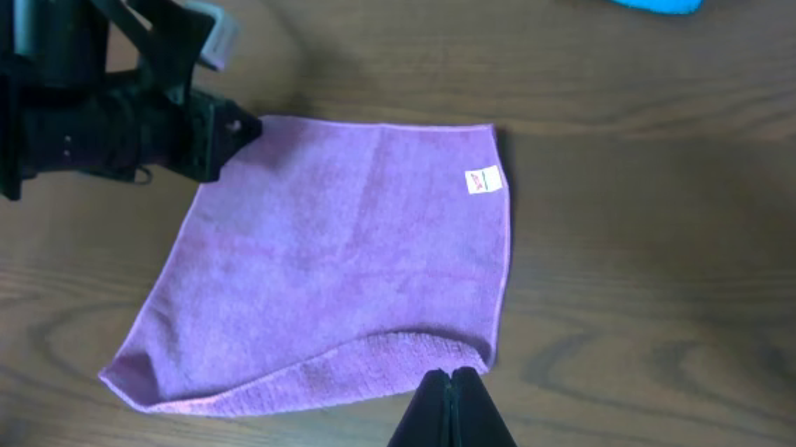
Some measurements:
1. Need depth of the cloth seen at (x=328, y=292) from the camera. I need it in mm. Just the number.
391
2. Please work out how wide the cloth seen at (x=328, y=292) is. I need it in mm. Just the number.
313
